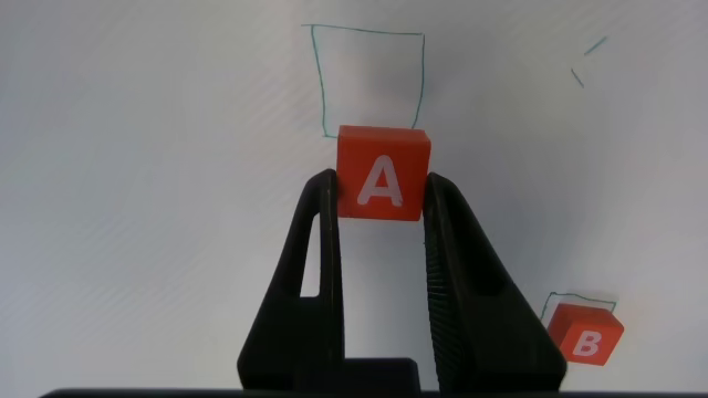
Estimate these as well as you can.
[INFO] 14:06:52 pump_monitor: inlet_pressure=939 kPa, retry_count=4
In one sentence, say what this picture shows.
A black gripper holds a red-orange block marked A over a white surface with green lines drawn on it, while a similar block marked B sits at the lower right.
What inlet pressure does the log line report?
939 kPa
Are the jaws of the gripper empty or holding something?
They are holding something.
Compute the depth of the point at (87, 23) in camera coordinates.
6.0 inches
how far is it the block @ (383, 175) to the point at (87, 23)
5.8 inches
What is the distance between the camera and the block @ (383, 175)?
4.5 inches
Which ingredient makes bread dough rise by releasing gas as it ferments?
Yeast
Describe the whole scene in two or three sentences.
Seen from above, a black two-fingered gripper grips a red-orange block with a white letter A. Just beyond it is an outlined square drawn in green on a pale surface, with a couple of short stray marks to the right. Another red-orange block, lettered B, rests at the lower right over a partly hidden outline.
Give me the depth of the point at (574, 34).
5.9 inches
